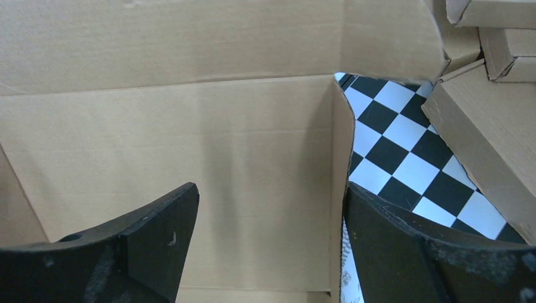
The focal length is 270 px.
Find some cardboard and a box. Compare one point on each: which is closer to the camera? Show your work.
Cardboard: at (509, 43), depth: about 23.9 cm
Box: at (166, 93), depth: about 17.2 cm
Compare the depths: 17.2 < 23.9
Closer: box
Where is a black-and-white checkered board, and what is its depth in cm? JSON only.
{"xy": [406, 167], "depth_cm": 30.0}
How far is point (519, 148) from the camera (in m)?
0.238
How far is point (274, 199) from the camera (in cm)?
19.4
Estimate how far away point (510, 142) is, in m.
0.241
